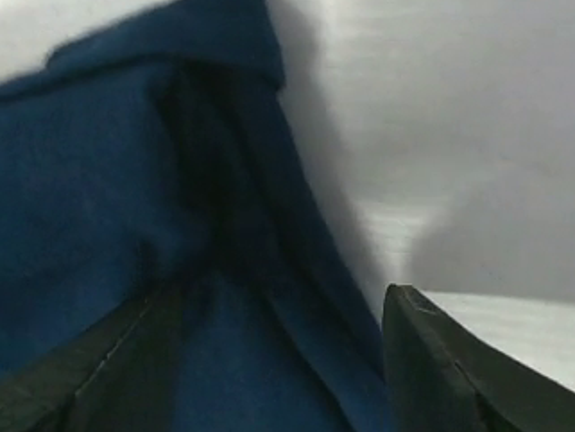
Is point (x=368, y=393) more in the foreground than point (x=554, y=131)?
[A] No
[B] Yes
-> A
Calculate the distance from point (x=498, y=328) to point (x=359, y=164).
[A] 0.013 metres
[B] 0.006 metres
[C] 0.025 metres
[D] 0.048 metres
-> D
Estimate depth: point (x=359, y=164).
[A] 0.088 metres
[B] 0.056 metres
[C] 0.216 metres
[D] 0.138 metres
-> D
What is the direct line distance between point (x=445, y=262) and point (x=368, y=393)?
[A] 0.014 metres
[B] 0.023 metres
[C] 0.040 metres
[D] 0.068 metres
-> C
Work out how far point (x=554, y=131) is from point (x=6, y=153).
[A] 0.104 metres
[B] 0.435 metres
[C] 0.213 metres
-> A
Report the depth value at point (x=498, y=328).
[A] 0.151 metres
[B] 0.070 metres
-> A
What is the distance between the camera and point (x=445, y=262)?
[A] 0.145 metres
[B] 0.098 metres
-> A
